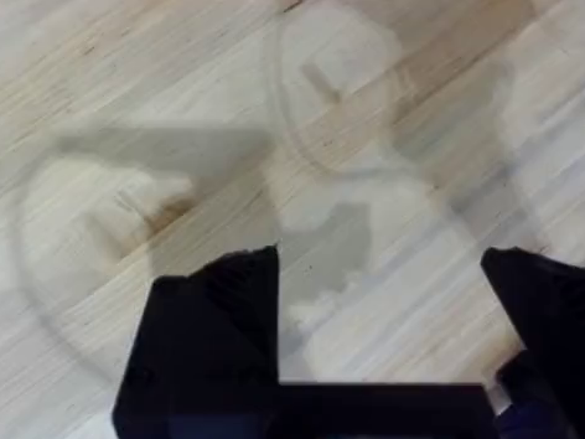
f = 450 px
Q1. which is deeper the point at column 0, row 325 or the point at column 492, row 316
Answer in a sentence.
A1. Depth comparison of the point at column 0, row 325 and the point at column 492, row 316: the farther is the point at column 492, row 316.

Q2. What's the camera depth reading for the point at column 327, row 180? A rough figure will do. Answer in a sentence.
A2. The estimated depth of the point at column 327, row 180 from the camera is 409 mm.

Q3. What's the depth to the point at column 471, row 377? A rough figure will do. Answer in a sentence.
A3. Measured from the camera, the point at column 471, row 377 is 461 mm away.

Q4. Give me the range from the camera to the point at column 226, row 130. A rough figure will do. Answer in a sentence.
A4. The estimated depth of the point at column 226, row 130 from the camera is 382 mm.

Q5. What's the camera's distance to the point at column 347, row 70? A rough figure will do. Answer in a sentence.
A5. The point at column 347, row 70 lies at roughly 409 mm from the camera.

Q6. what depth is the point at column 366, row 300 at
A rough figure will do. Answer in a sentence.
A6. The point at column 366, row 300 sits 426 mm from the camera.

